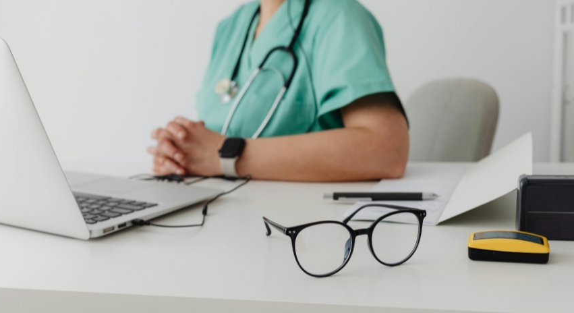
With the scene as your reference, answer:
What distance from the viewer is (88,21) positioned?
108 inches

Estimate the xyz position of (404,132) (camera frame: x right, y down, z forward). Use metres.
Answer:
(0.19, -0.04, 0.79)

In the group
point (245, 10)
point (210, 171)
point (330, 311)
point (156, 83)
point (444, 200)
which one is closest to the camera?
point (330, 311)

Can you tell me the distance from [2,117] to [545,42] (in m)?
2.27

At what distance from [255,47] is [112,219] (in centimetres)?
63

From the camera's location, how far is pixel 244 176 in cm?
81

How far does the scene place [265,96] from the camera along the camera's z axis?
965 millimetres

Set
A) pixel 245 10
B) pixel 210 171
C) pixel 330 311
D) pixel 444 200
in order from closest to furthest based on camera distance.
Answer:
pixel 330 311
pixel 444 200
pixel 210 171
pixel 245 10

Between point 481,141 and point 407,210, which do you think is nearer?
point 407,210

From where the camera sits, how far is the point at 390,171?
2.50ft

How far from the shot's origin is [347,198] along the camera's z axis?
1.95ft

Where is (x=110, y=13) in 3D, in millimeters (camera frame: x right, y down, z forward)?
(-998, -810, 2695)

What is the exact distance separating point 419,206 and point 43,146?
1.27ft

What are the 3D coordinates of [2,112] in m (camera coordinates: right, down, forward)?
(-0.23, -0.04, 0.39)

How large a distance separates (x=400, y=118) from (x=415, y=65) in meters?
1.59

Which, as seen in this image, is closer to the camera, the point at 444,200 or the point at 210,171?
the point at 444,200

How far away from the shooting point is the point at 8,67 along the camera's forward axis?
37 cm

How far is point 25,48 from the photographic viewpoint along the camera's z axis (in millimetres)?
2819

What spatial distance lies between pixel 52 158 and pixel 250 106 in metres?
0.59

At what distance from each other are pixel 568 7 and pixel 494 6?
310mm

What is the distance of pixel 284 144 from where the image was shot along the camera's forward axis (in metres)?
0.79

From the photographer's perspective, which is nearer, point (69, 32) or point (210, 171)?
point (210, 171)

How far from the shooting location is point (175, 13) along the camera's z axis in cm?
260
